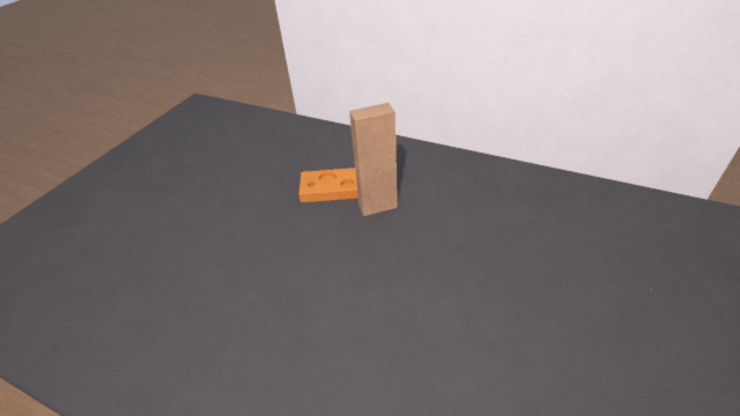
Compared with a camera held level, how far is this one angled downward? About 42°
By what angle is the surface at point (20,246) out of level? About 0°
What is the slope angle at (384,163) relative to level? About 90°
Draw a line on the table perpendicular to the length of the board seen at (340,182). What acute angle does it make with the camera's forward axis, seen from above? About 3°
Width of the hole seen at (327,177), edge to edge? About 2.6cm
